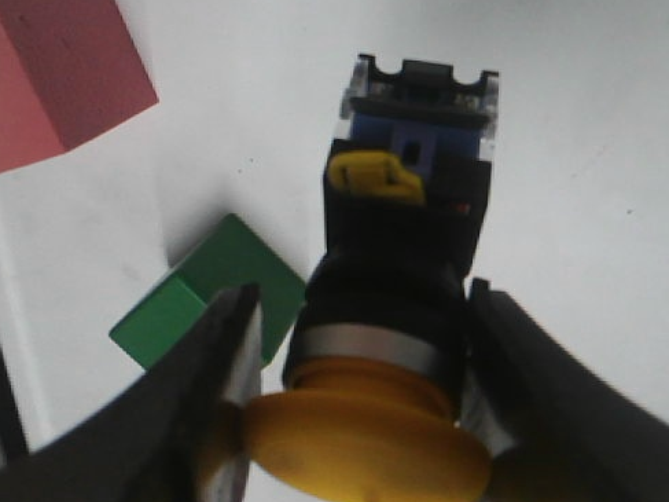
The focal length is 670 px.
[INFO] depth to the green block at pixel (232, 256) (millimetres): 269
